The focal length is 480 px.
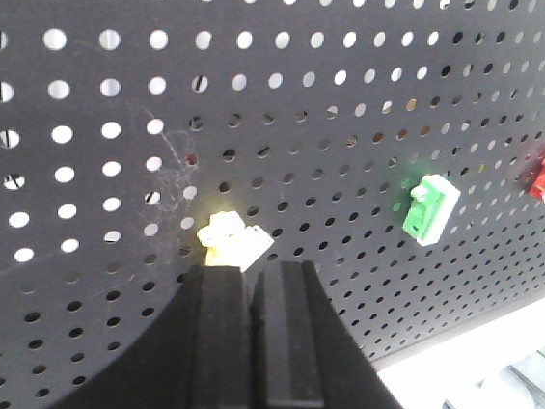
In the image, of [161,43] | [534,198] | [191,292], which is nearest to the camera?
[191,292]

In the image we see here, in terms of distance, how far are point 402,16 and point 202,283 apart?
161 millimetres

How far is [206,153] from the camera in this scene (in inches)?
7.64

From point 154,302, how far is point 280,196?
0.08m

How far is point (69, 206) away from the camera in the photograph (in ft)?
0.58

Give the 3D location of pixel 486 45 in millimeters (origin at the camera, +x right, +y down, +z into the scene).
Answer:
(102, -76, 229)

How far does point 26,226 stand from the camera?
0.570 ft

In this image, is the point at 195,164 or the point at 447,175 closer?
the point at 195,164

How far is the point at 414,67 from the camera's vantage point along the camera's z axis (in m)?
0.22

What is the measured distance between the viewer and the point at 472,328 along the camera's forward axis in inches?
17.52

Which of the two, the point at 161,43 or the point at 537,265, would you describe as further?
the point at 537,265

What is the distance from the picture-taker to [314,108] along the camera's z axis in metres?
0.21

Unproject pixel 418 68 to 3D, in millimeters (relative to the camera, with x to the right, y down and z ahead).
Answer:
(68, -64, 223)

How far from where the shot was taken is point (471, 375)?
42.2cm

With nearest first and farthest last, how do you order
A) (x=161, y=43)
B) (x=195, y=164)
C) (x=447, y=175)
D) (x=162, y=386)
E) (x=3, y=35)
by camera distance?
(x=162, y=386) → (x=3, y=35) → (x=161, y=43) → (x=195, y=164) → (x=447, y=175)

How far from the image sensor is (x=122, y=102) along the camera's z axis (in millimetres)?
166

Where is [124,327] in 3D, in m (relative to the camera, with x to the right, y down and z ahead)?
(-0.070, 0.058, 0.227)

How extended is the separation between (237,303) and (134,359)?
22 mm

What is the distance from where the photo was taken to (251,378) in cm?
7.6

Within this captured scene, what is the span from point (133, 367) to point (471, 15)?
20.9 cm

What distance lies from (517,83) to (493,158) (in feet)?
0.17

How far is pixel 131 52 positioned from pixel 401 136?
0.15 metres

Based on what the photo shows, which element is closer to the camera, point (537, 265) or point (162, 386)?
point (162, 386)
